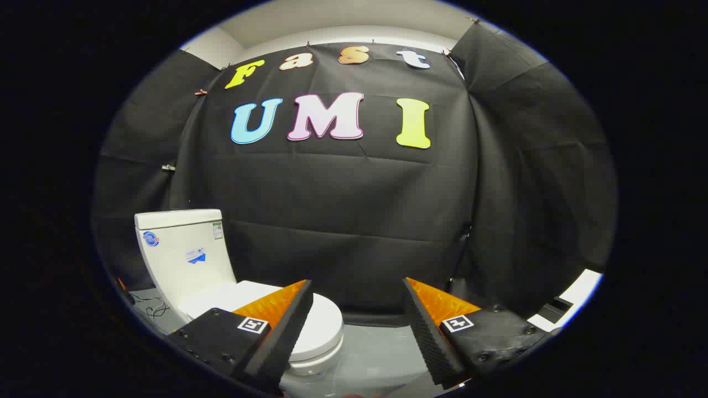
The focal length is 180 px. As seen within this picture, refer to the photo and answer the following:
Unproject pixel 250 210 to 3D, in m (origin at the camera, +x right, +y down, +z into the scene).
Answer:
(-0.515, 0.025, 0.756)

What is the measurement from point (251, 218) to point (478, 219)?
1.068 m

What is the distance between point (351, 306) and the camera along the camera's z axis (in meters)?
0.726

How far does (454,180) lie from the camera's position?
0.735 metres

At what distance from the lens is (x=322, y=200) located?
0.747m

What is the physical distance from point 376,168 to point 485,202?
21.22 inches

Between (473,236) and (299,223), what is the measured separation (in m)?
0.798

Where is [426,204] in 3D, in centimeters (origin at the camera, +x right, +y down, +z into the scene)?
(28.7, -1.0, 73.2)

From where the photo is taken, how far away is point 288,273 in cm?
73.9

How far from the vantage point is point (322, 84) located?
790 millimetres

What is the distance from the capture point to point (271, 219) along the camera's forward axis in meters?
0.750

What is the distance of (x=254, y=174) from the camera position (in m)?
0.766

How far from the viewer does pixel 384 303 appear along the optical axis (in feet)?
2.363

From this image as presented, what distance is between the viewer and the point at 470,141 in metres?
0.738

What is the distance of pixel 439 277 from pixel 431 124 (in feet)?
2.761

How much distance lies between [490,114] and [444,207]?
25.56 inches

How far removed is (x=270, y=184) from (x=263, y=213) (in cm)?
15.6

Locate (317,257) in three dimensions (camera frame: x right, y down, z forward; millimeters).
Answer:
(-177, 251, 738)
